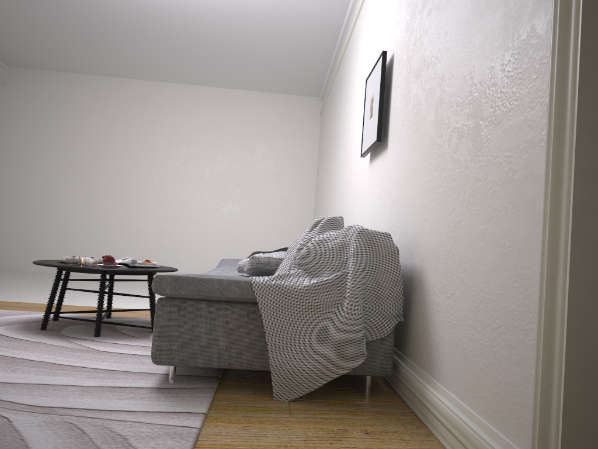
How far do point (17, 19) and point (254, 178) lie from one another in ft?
12.6

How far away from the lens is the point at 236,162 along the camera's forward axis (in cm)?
849

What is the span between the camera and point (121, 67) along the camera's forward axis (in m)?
7.87

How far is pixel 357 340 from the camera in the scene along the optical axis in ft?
7.15

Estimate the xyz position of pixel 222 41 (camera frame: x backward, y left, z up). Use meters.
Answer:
(-6.56, 1.24, 2.33)

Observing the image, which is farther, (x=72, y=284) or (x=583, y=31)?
(x=72, y=284)

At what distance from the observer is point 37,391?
2.04 metres

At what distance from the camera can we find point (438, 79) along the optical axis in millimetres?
2245

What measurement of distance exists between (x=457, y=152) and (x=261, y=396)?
1308mm

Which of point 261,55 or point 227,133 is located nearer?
point 261,55

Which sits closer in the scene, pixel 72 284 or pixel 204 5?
pixel 204 5

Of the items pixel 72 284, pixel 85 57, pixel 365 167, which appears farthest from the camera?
pixel 85 57

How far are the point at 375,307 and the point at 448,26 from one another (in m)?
1.25

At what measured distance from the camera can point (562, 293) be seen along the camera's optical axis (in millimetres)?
1169

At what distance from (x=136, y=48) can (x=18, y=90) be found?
2586 mm

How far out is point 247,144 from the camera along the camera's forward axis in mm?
8527

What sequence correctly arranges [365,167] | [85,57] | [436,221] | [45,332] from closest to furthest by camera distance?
1. [436,221]
2. [45,332]
3. [365,167]
4. [85,57]

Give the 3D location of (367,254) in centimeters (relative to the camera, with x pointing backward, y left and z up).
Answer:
(-232, -21, -13)

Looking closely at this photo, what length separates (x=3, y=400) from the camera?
1.91m

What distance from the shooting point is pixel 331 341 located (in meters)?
2.17

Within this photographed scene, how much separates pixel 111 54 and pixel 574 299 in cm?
757

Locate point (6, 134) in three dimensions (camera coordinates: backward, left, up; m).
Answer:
(-8.18, 4.95, 1.43)

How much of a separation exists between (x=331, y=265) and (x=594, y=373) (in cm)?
132
